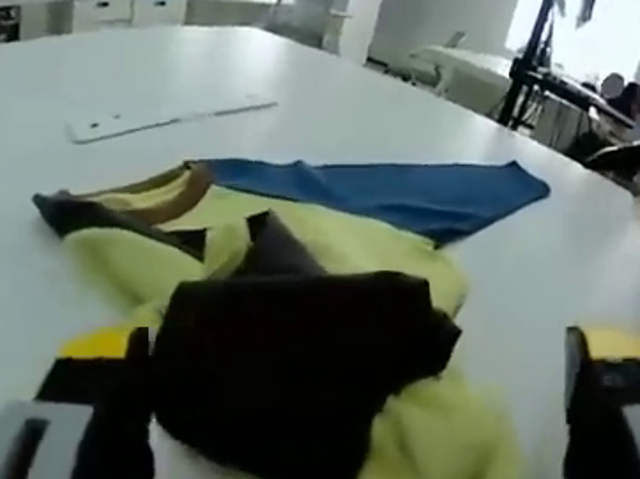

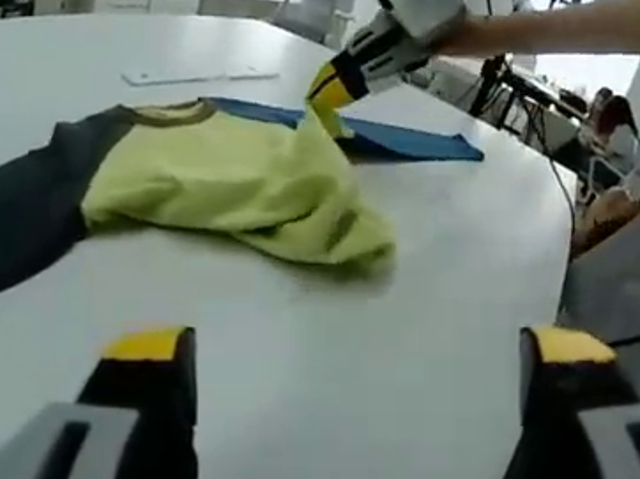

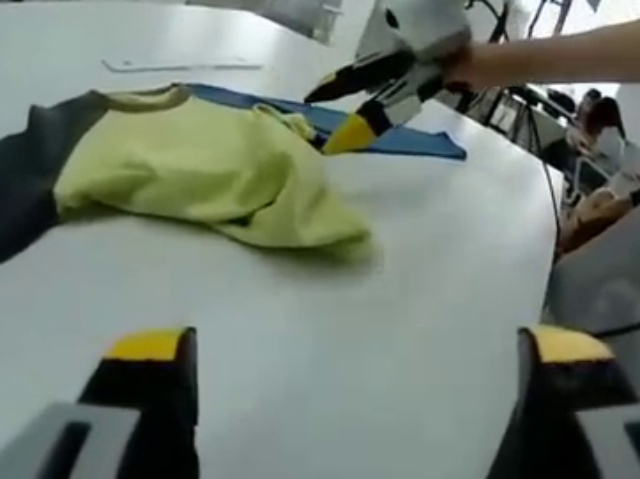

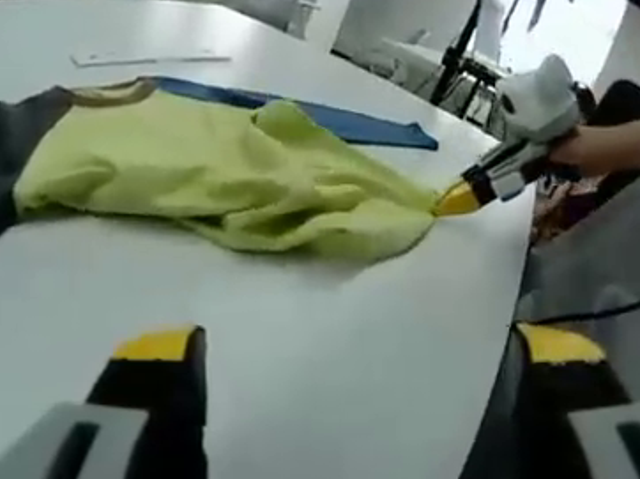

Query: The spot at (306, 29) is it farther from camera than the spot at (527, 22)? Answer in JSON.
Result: {"result": true}
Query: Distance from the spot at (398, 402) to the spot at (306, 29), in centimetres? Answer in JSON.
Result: {"result_cm": 463.5}
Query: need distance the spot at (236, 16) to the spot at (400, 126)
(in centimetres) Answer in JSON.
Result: {"result_cm": 78.5}
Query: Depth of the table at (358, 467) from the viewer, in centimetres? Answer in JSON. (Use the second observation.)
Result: {"result_cm": 16.4}
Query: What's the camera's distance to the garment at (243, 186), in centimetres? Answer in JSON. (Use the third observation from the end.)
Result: {"result_cm": 27.7}
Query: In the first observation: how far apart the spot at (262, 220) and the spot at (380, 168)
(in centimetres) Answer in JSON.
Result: {"result_cm": 22.4}
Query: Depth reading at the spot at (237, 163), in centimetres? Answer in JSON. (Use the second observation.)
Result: {"result_cm": 35.5}
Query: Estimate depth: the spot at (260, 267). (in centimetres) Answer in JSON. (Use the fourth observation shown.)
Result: {"result_cm": 24.7}
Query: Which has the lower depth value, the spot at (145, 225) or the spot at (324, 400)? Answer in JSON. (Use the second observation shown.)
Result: {"result": "spot at (324, 400)"}
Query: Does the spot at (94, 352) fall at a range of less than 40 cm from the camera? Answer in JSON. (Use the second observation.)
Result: {"result": true}
